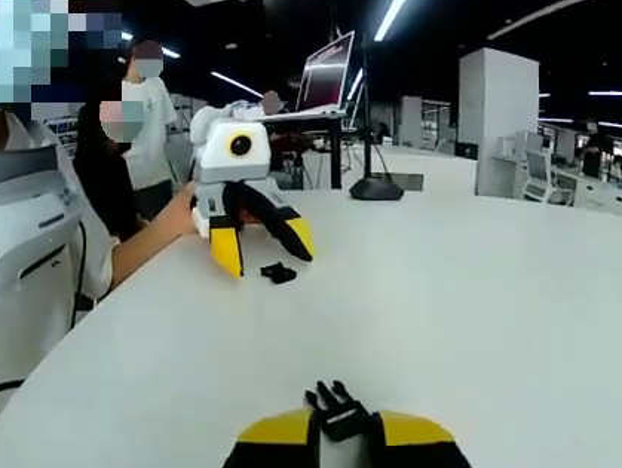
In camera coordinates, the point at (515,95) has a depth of 395 cm.
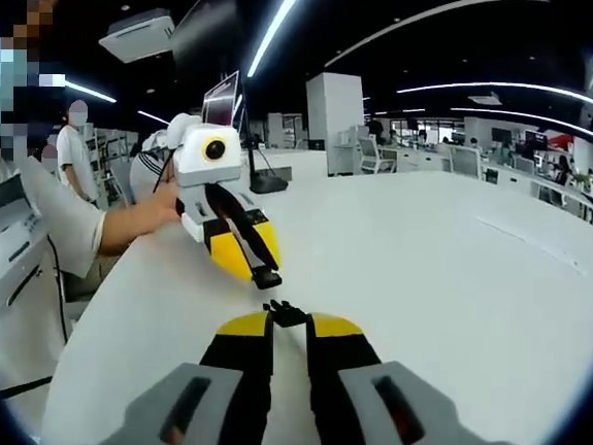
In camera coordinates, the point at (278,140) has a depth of 547 cm.
